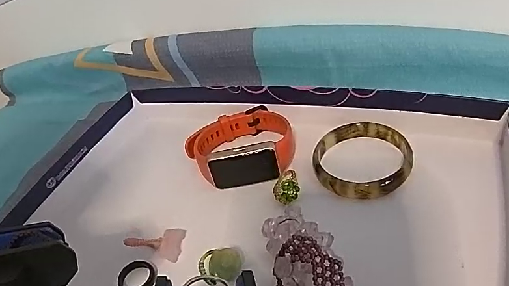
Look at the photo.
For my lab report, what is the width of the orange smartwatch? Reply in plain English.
Around 6.2 cm across.
